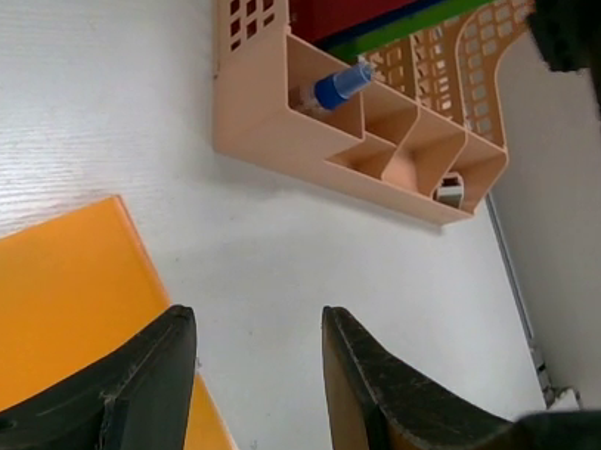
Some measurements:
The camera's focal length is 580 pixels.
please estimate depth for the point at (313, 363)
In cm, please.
48.0cm
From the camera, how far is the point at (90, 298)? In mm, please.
350mm
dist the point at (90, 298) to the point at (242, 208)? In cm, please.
15.5cm
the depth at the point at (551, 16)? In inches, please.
11.5in
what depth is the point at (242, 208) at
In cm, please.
46.7cm
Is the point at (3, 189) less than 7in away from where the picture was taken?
No
